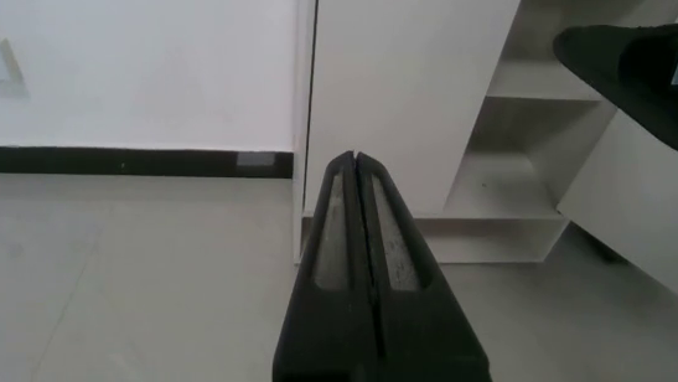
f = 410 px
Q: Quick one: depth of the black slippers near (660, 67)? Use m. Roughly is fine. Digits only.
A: 0.30
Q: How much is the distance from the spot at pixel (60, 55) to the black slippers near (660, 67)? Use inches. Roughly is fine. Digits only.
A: 29
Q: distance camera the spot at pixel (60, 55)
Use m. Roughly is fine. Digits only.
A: 0.59
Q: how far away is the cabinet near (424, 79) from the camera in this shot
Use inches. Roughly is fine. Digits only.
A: 18
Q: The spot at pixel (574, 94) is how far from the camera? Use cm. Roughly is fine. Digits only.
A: 55
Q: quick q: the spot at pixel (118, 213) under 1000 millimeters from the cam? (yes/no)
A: yes
